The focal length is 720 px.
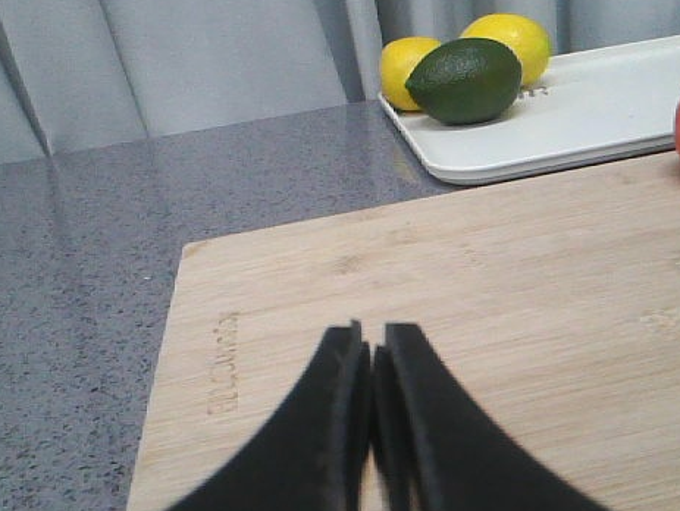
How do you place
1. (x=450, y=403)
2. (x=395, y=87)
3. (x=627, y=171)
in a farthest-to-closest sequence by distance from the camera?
1. (x=395, y=87)
2. (x=627, y=171)
3. (x=450, y=403)

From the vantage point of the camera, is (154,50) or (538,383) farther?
(154,50)

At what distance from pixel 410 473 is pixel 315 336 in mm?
194

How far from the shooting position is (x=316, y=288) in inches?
12.39

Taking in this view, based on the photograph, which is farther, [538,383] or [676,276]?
[676,276]

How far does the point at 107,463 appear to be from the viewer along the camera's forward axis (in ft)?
0.847

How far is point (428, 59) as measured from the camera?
20.72 inches

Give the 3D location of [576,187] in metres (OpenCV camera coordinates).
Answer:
(0.124, -0.036, 0.372)

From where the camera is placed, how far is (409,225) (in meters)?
0.361

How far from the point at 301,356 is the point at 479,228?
0.123 m

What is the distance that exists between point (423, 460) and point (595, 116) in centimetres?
48.6

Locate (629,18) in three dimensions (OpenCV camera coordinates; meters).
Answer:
(0.287, -0.235, 0.694)

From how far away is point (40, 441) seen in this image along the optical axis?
10.89 inches

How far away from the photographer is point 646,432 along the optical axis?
205mm

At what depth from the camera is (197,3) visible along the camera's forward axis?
0.623m

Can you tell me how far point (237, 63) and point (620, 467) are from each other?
0.538 metres

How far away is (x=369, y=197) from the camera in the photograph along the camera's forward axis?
0.447m

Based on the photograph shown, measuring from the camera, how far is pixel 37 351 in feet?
1.109

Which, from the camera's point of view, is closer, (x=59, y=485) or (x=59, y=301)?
(x=59, y=485)

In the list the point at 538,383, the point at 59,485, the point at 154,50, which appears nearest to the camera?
the point at 538,383

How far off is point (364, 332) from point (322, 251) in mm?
80

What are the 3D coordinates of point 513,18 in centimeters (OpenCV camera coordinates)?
(14.8, -20.2, 59.7)

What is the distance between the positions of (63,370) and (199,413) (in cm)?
10.1
